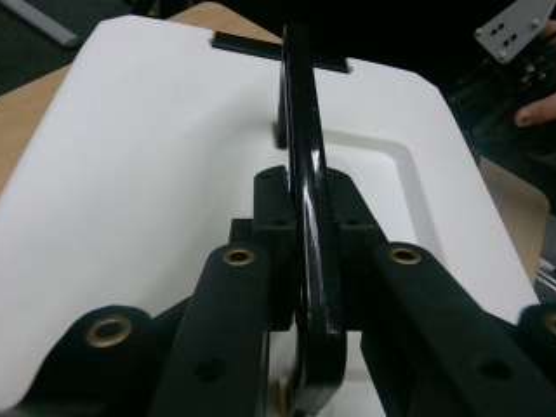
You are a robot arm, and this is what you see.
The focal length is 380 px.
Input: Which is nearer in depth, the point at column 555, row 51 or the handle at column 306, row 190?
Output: the handle at column 306, row 190
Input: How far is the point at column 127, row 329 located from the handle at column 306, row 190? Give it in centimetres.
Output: 5cm
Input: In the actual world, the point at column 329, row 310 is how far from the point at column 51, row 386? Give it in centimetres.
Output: 5cm
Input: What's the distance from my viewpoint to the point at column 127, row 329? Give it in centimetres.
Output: 6cm
